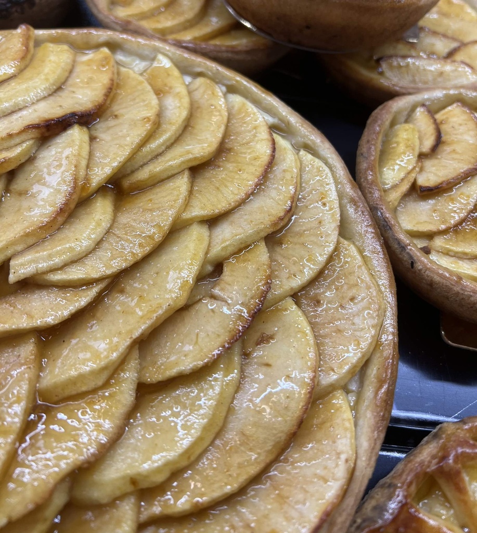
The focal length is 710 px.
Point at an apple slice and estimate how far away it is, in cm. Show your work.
Pixel: (248, 416)
Edge pixels: (184, 514), (309, 325)
Size in pixels = √((309 − 184)² + (514 − 325)²) = 227 px
Real size ≈ 6.0 cm
Depth = focal length × real size / size in pixels = 710 × 6.0 / 227 = 18.8 cm
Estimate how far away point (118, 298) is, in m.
0.193
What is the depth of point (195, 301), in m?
0.198
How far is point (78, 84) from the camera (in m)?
0.226
